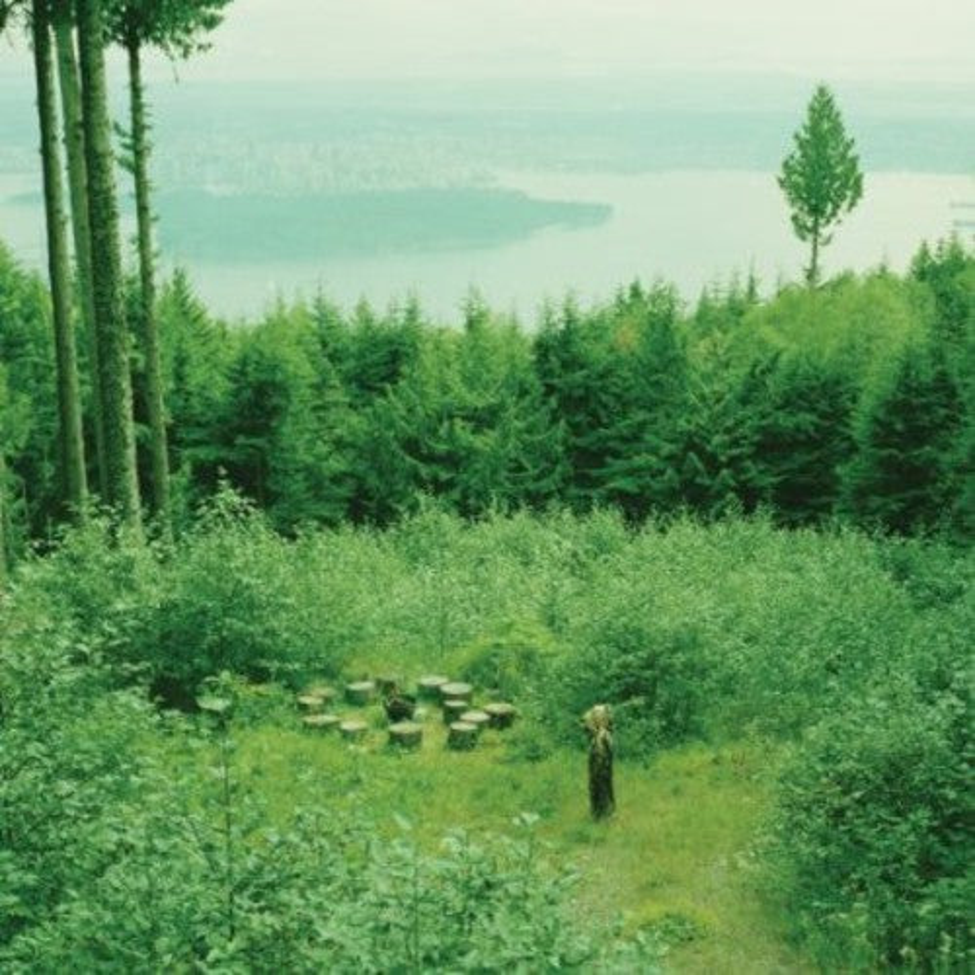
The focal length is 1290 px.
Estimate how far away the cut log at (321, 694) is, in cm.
1496.1
